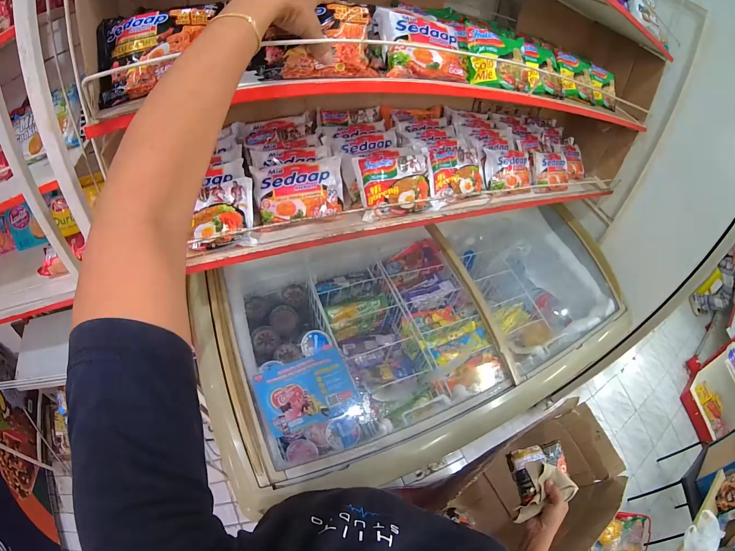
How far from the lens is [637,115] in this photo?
2.213 feet

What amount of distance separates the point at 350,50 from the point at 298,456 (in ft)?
2.540

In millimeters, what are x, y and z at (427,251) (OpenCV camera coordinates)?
(186, -74, 1034)

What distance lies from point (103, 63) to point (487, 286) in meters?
1.166

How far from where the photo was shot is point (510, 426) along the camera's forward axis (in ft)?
4.598

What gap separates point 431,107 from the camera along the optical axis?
2.384 ft

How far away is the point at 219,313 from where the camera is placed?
585 mm

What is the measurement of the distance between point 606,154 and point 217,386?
47.87 inches

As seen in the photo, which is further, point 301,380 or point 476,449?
point 476,449

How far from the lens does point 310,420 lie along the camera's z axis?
0.544 metres

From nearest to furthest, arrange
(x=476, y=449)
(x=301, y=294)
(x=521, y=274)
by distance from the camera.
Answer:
(x=301, y=294) → (x=521, y=274) → (x=476, y=449)

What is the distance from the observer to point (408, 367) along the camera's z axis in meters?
0.868

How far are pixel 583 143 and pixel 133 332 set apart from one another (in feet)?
3.791

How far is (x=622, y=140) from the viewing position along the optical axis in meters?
0.752

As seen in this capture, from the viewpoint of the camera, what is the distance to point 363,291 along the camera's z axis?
39.48 inches

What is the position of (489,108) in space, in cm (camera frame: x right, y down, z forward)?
(33.8, -45.5, 79.6)

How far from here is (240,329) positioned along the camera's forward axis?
2.233 ft

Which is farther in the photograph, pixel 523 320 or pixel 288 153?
pixel 523 320

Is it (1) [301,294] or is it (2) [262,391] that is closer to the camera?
(2) [262,391]

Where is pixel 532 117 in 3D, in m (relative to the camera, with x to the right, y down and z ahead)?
(0.506, -0.477, 0.854)

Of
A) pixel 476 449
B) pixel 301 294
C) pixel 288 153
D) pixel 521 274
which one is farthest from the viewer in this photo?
pixel 476 449

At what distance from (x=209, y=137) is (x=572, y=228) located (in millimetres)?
1105

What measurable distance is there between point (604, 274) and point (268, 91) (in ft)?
3.512
